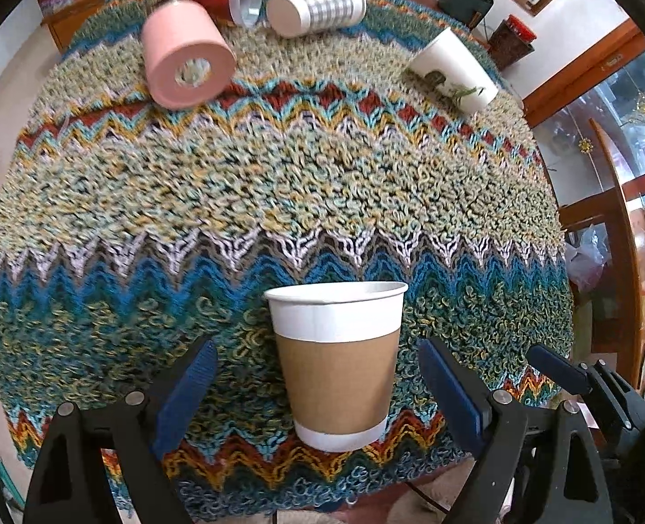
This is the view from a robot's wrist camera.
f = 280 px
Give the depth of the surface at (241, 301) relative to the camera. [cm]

16.5

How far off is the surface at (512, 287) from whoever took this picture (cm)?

22.7

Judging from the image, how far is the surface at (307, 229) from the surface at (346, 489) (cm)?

19.5

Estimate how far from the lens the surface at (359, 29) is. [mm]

247

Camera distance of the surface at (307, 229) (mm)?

183

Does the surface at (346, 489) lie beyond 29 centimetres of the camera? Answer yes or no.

no

